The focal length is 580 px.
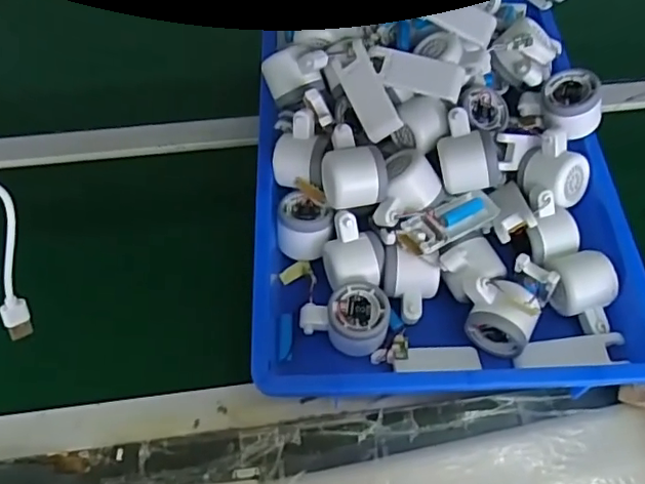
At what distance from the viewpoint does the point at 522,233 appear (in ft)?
1.922

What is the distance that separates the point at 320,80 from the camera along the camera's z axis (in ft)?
2.108

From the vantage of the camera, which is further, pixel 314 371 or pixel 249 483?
pixel 314 371

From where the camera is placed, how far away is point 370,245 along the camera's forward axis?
22.69 inches

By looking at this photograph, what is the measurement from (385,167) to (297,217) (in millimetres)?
103

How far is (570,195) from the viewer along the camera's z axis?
600 millimetres

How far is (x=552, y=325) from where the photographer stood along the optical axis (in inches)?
23.12

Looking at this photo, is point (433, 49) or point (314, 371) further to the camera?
point (433, 49)

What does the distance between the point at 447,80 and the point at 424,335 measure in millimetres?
260

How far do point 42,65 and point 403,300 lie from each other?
0.624 m

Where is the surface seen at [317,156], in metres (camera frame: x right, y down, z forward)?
(-0.005, -0.088, 0.595)

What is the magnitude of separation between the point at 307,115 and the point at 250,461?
338 mm

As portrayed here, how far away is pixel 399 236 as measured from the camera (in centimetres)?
57.2

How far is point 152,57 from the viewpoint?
0.870 metres

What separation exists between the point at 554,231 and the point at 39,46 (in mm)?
726

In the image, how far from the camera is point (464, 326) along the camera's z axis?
56.9cm

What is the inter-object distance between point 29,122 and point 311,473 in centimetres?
63.6

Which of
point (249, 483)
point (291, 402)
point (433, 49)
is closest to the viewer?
point (249, 483)

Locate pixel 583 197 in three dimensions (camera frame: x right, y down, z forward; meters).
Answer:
(0.279, -0.048, 0.613)

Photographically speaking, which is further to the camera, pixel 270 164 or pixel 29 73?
pixel 29 73

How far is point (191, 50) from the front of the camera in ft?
2.894

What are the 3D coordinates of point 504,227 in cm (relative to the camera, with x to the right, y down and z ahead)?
(18.1, -1.5, 57.6)

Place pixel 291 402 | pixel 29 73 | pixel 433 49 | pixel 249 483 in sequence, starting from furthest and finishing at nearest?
1. pixel 29 73
2. pixel 433 49
3. pixel 291 402
4. pixel 249 483
